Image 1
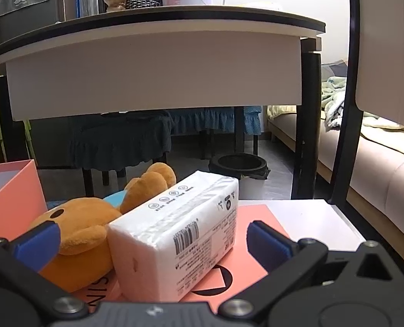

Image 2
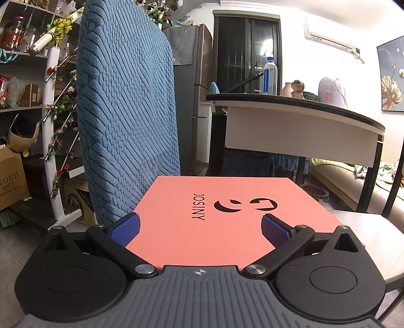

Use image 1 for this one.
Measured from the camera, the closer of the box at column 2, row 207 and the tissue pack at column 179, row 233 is the tissue pack.
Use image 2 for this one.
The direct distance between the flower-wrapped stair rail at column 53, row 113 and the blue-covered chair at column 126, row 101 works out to 58 centimetres.
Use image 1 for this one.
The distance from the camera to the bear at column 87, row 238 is 20 centimetres.
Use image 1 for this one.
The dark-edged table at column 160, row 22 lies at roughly 42 centimetres from the camera.
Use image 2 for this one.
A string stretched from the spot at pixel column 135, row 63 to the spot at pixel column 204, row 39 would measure 178 centimetres.
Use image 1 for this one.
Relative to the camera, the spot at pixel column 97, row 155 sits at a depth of 114 centimetres.
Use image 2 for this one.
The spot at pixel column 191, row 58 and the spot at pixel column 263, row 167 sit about 132 centimetres from each other.
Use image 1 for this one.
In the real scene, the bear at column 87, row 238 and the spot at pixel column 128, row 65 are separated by 41 centimetres, point to point.
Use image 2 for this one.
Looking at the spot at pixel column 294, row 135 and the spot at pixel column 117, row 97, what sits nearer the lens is the spot at pixel column 117, row 97.
